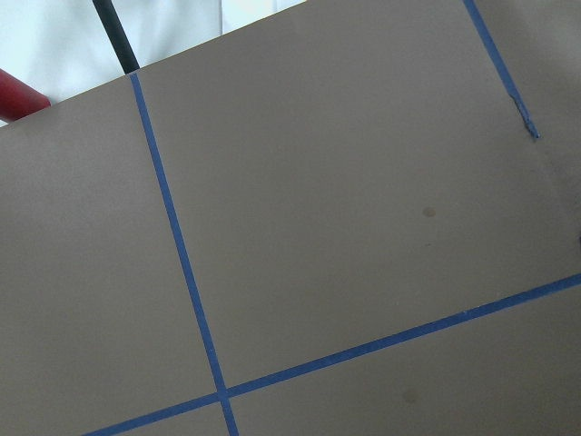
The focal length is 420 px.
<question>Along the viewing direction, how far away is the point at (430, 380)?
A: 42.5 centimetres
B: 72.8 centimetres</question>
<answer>A: 42.5 centimetres</answer>
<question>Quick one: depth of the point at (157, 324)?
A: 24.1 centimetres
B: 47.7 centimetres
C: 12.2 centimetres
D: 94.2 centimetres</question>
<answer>B: 47.7 centimetres</answer>
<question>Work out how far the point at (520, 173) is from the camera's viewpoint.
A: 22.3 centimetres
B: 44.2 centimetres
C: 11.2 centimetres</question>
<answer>B: 44.2 centimetres</answer>
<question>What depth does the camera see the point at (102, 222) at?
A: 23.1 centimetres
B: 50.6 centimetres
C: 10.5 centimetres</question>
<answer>B: 50.6 centimetres</answer>
